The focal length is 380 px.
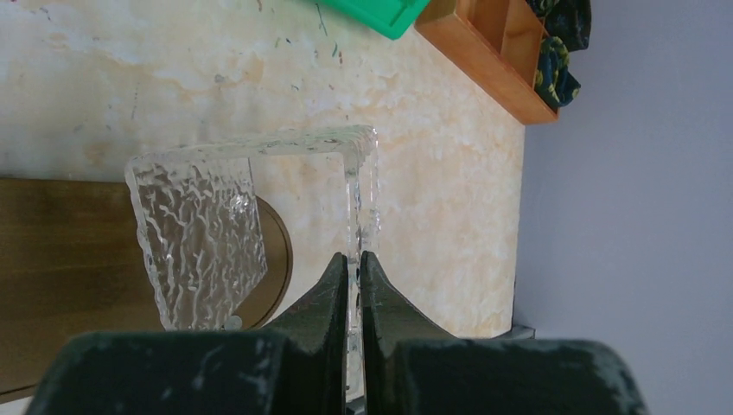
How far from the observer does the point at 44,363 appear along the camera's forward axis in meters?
0.175

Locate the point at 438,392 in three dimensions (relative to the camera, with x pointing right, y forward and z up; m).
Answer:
(0.006, 0.031, -0.015)

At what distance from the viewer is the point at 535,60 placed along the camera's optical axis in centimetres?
45.8

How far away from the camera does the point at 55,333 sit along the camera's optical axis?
0.177 metres

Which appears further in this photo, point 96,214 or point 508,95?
point 508,95

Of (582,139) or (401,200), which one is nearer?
(401,200)

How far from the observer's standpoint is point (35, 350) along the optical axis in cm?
17.3

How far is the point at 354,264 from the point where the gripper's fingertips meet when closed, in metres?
0.020

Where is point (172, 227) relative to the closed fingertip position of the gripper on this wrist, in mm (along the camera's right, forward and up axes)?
(-81, 13, 13)

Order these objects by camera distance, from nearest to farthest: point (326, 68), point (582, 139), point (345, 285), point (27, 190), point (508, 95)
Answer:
point (345, 285) → point (27, 190) → point (326, 68) → point (508, 95) → point (582, 139)

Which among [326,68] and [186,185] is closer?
[186,185]

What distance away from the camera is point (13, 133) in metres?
0.181

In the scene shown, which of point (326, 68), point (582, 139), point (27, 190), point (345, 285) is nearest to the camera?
point (345, 285)

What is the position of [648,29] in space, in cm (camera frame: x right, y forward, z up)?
(38.1, 49.9, 24.3)

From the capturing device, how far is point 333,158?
31.4cm

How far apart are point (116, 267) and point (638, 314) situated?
60.0 centimetres

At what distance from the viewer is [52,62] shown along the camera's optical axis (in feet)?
0.619

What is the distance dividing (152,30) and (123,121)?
57mm

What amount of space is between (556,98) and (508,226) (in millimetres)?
182

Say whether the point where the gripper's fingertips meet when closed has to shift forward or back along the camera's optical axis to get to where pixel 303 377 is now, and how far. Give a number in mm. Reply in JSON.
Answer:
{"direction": "back", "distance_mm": 104}

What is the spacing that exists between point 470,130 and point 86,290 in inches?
15.87

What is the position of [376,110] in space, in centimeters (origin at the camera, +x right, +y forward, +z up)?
(0.9, 34.6, 9.2)

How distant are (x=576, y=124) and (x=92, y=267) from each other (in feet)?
2.007

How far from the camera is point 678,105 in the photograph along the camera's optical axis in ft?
1.556

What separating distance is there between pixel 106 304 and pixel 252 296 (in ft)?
0.265

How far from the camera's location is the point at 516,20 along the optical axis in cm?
44.6

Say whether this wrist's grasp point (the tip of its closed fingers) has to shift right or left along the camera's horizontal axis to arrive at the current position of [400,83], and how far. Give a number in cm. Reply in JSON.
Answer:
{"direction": "right", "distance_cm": 3.7}
